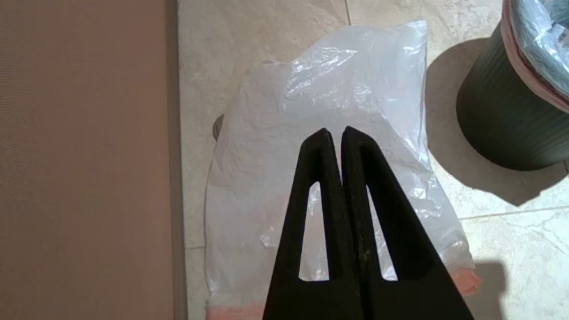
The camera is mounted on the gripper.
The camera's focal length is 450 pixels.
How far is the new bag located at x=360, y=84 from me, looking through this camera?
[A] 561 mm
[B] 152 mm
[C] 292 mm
A

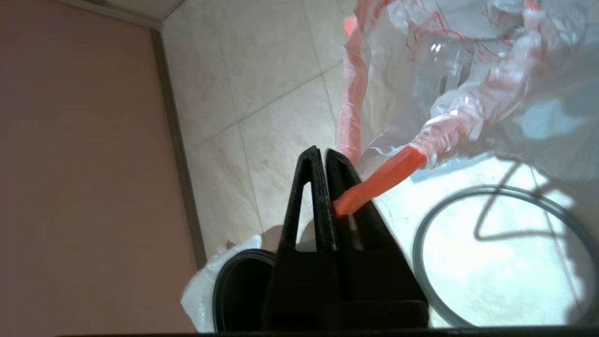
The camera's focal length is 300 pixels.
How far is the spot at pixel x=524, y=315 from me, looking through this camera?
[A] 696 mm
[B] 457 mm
B

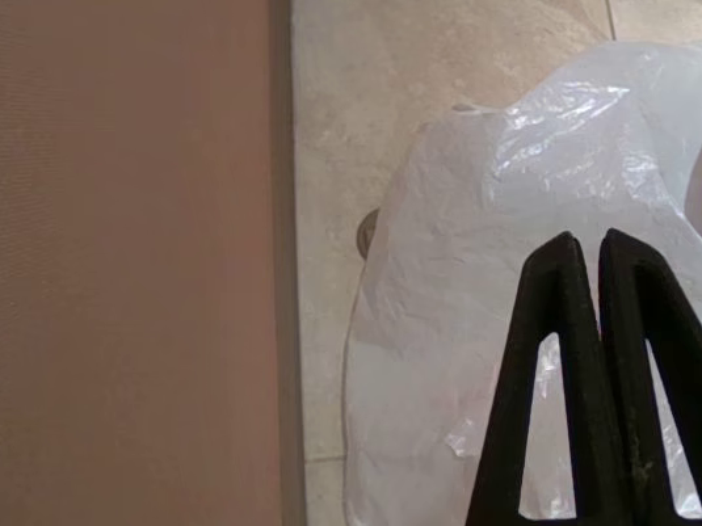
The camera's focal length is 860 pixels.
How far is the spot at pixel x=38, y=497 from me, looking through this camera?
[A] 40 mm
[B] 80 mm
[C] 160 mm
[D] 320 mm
D

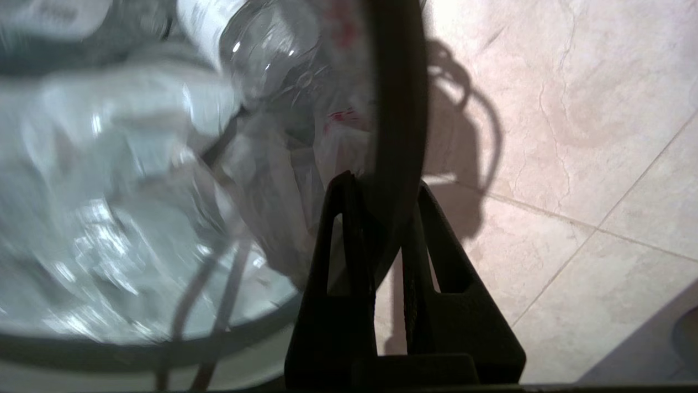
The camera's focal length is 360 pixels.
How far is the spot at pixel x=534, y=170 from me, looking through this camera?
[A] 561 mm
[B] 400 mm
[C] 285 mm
B

